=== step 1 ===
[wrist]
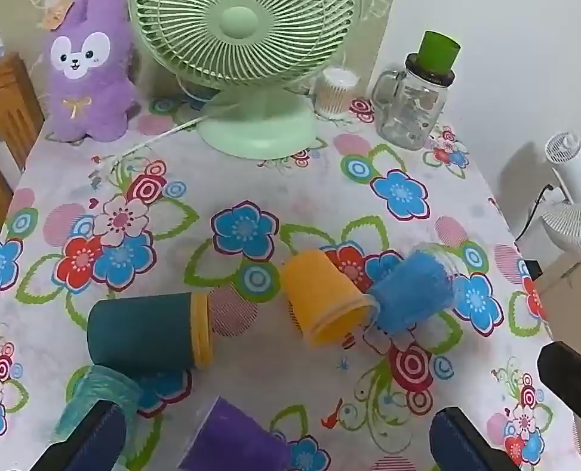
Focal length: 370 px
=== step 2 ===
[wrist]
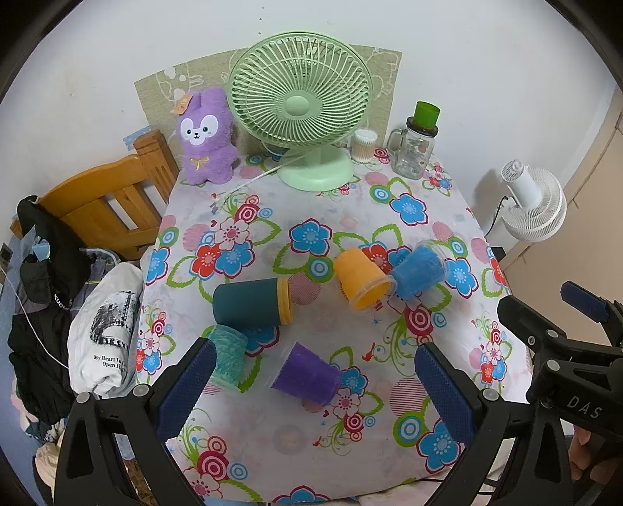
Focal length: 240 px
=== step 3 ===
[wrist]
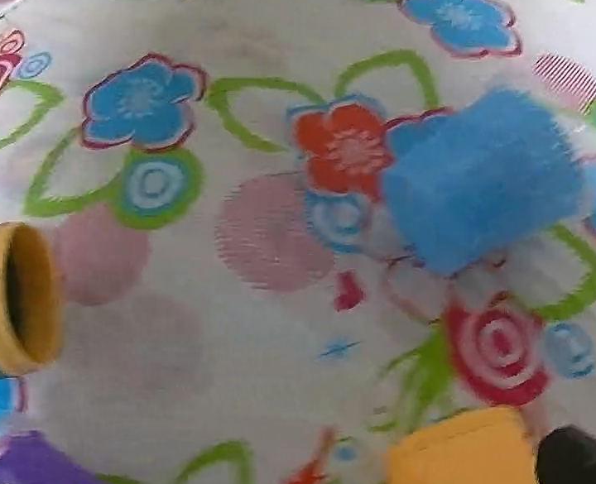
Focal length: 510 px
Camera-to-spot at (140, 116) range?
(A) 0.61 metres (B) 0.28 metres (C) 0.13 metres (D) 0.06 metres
(B)
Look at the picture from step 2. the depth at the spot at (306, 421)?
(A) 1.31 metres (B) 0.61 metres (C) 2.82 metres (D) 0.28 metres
(D)
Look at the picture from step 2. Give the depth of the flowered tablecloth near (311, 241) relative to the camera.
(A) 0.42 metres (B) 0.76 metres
(A)
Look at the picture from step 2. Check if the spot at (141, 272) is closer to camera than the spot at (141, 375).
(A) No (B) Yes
(A)
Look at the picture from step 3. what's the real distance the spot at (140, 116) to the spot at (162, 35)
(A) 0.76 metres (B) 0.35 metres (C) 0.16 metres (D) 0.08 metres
(D)
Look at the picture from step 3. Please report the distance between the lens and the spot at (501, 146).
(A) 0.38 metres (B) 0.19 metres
(B)
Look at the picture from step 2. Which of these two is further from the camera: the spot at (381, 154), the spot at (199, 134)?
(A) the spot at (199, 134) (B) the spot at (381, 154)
(B)
